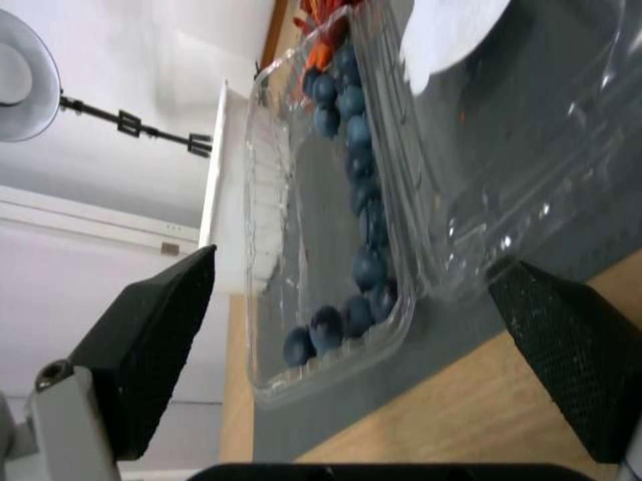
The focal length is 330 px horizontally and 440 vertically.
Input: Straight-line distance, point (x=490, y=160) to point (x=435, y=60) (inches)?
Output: About 1.5 inches.
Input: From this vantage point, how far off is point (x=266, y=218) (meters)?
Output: That's 0.382 meters.
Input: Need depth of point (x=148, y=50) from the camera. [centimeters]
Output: Estimated at 69.6 centimeters.
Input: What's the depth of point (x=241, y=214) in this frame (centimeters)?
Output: Estimated at 36.3 centimeters.
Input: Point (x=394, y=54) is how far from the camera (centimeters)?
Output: Roughly 19.8 centimeters.
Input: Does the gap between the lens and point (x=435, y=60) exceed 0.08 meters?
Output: Yes
